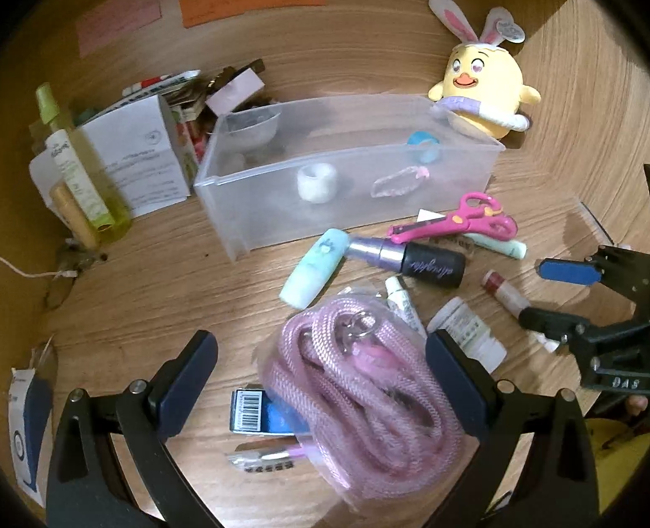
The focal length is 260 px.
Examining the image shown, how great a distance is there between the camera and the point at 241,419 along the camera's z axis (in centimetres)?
11.4

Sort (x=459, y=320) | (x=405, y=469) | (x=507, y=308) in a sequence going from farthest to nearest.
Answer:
1. (x=507, y=308)
2. (x=459, y=320)
3. (x=405, y=469)

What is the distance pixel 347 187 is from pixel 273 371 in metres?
0.132

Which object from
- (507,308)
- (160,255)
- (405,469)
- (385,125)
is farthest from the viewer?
(385,125)

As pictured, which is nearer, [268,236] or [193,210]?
[268,236]

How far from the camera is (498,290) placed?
0.524ft

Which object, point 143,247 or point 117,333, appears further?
point 143,247

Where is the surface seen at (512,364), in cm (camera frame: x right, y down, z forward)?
(12.8, 6.9, 13.0)

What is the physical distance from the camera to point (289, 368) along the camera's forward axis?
120 mm

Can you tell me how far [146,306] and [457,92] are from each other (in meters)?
0.485

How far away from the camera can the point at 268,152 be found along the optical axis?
295 mm

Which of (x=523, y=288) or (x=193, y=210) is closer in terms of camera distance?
(x=523, y=288)

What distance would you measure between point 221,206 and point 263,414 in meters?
0.132

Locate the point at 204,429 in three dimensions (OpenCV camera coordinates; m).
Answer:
(-0.073, 0.102, 0.119)

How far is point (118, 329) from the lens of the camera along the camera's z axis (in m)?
0.163

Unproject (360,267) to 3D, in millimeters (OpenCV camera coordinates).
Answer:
(27, 3, 193)

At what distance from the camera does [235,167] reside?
25.5 cm

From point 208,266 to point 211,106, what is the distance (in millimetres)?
208

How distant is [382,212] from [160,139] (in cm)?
23.1

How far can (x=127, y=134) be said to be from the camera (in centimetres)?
17.7

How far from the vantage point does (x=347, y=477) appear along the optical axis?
0.264 feet

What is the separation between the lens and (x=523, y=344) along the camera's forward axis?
137 millimetres

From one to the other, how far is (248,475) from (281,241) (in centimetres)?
17.4
